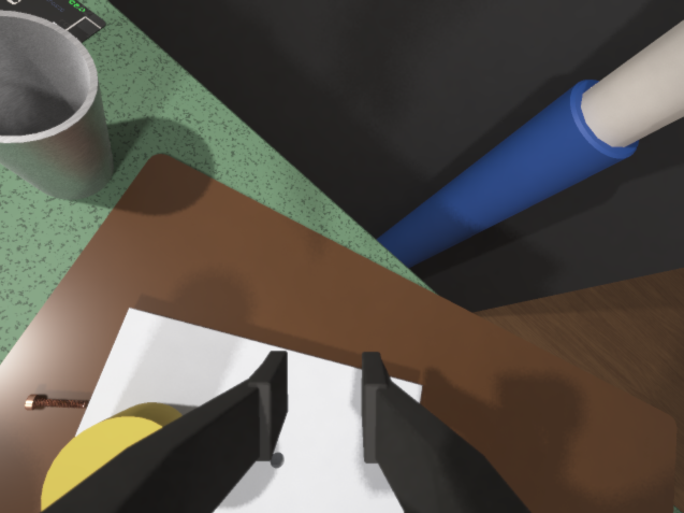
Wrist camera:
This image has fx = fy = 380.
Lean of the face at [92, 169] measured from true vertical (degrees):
7
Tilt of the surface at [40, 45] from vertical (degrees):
7
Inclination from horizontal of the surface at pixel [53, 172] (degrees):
83
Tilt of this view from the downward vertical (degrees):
24
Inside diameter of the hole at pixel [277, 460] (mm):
8
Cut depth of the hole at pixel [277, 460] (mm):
9
